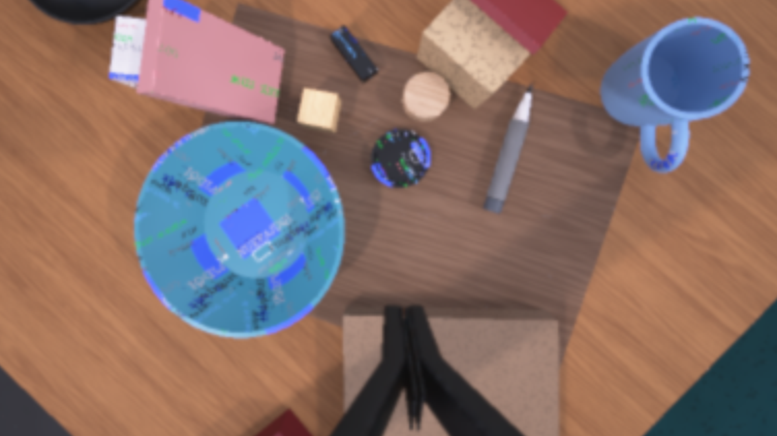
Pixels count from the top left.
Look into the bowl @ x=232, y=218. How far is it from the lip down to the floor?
about 5cm
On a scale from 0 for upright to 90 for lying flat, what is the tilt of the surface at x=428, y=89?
about 90 deg
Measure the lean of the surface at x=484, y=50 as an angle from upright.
about 90 deg
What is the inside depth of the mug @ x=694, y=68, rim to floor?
about 5cm
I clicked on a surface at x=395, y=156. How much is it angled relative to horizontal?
about 0 deg
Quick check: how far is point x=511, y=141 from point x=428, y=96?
about 8cm
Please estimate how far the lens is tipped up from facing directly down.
about 5 deg
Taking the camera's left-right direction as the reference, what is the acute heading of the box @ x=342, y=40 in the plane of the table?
about 54 deg
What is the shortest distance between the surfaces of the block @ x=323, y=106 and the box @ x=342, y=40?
about 3cm
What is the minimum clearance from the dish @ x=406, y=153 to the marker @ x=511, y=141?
about 6cm
